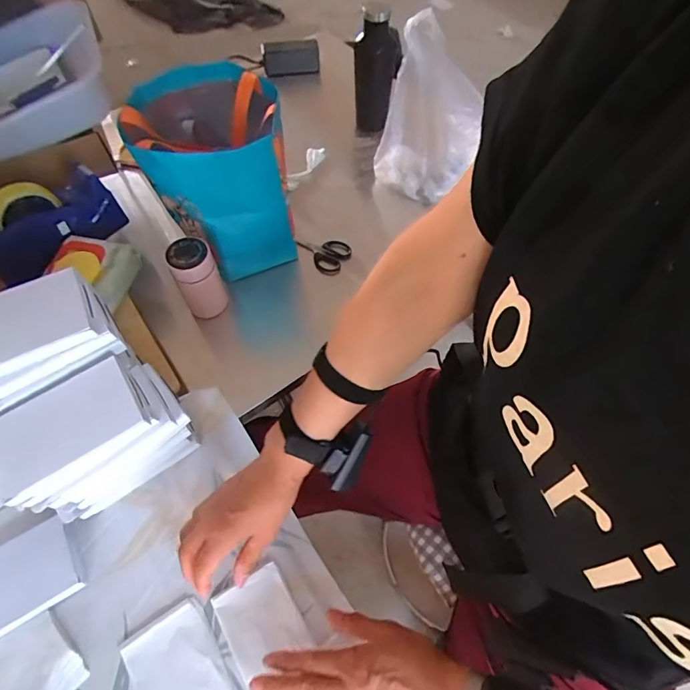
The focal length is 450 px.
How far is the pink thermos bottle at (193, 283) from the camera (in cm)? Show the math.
Edges: (180, 238), (216, 317)
Actual size ≈ 13.1 cm
Size in the image = √((216 - 180)² + (317 - 238)²) = 87 px
Depth = focal length · actual size / size in the image = 450 · 13.1 / 87 = 67.8 cm
